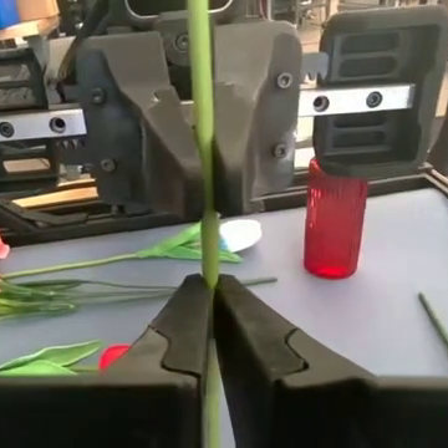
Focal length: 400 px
On which side of the red vase, right or left as the camera sees it, should a brace go so it doesn't tip when the gripper pulls it sideways?
(1) left
(2) right

1

Where would you grab the red vase, its left or right side, to pull it out toward the nearest side edge of the image?
(1) right
(2) left

1

